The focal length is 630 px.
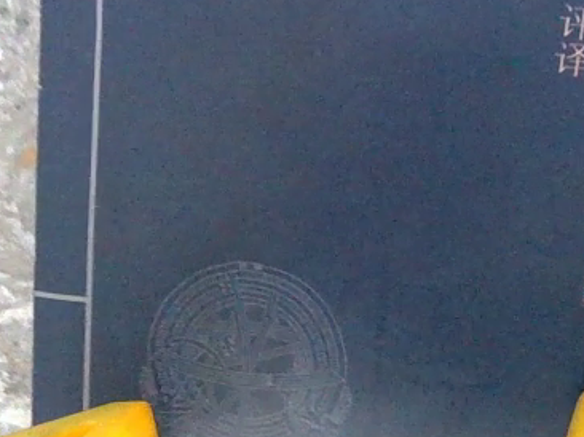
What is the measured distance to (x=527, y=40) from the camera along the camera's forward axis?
3.16 inches

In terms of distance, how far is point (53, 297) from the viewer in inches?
4.11

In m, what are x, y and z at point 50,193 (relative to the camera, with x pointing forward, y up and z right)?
(0.101, 0.004, -0.037)

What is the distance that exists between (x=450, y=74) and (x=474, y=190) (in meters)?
0.02

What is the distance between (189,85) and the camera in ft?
0.30

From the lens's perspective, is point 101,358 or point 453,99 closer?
point 453,99

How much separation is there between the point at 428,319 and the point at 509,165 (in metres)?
0.03

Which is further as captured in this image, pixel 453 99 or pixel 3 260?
pixel 3 260

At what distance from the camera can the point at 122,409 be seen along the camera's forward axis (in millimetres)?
92

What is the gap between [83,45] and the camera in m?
0.10

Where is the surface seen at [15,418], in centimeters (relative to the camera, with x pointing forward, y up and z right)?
(11.1, -3.4, -4.6)

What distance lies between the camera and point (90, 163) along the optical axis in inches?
3.88

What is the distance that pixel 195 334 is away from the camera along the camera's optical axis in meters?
0.10

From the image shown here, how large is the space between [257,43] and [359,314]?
1.67 inches

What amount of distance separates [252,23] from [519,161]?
42 mm

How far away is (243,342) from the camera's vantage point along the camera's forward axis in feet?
0.32

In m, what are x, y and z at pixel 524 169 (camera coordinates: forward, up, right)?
(0.084, 0.007, 0.032)

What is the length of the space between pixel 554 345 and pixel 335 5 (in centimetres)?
5.8

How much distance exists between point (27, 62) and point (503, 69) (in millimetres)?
71

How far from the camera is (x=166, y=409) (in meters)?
0.10
